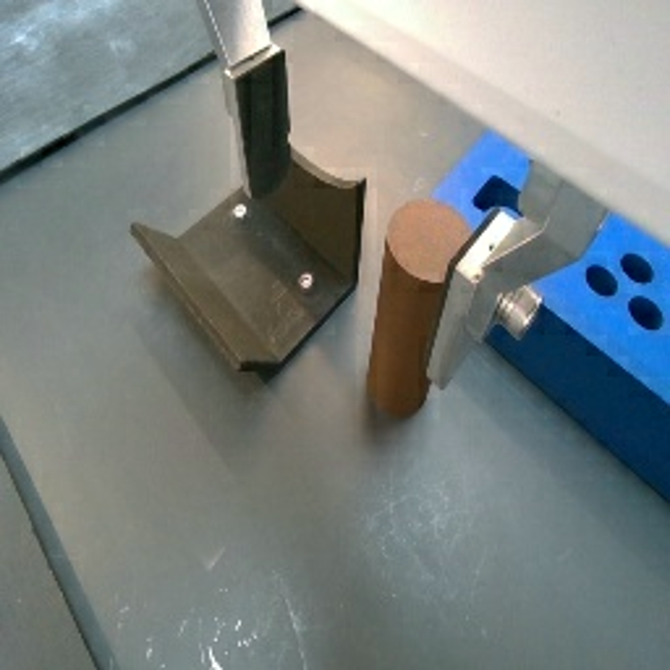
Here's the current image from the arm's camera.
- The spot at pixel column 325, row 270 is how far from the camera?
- About 0.299 metres.
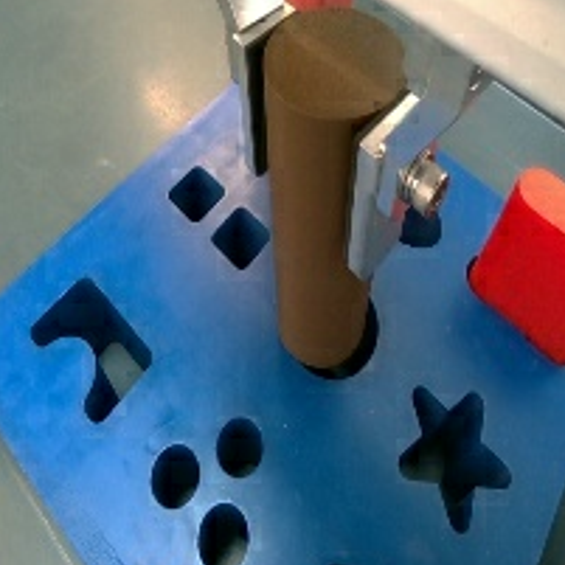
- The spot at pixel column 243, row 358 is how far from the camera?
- About 0.194 metres.
